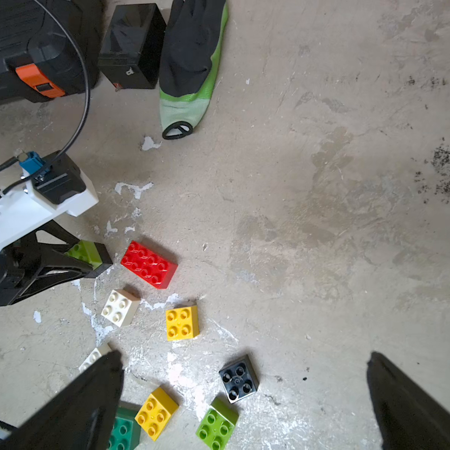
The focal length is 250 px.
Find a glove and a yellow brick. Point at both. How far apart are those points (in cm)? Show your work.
Glove: pixel (197, 19), depth ≈ 37.2 cm
Yellow brick: pixel (159, 407), depth ≈ 27.7 cm
Gap in the image plane ≈ 46.7 cm
Depth gap = 37.2 - 27.7 = 9.5 cm
Distance = √(gap in the image plane² + depth gap²) = √(46.7² + 9.5²) = 47.7 cm
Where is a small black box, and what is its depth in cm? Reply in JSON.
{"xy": [129, 57], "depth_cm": 34.7}
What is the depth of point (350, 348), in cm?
26.7
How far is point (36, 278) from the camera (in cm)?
26.2
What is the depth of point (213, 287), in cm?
30.9
